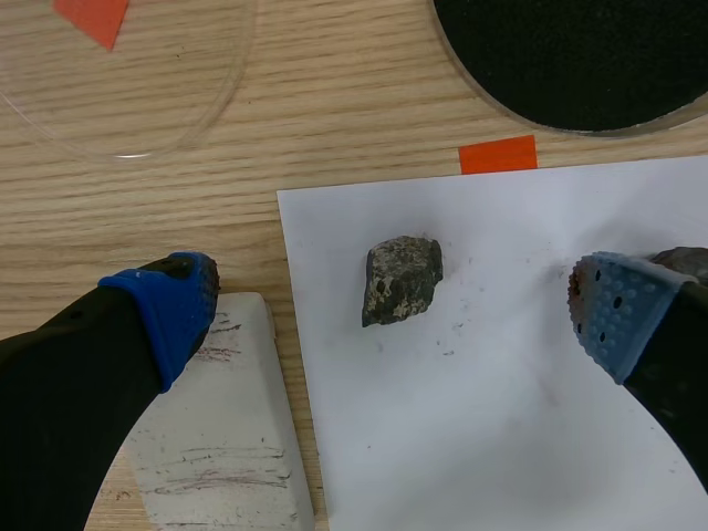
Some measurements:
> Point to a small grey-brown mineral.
(401,279)
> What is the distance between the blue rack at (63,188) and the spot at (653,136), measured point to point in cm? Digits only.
Not in the image.
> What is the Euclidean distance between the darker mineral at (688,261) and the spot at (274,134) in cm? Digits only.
11.2
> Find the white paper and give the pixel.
(498,443)
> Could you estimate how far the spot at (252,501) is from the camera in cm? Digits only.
15.4
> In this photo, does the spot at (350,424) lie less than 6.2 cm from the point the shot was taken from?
No.
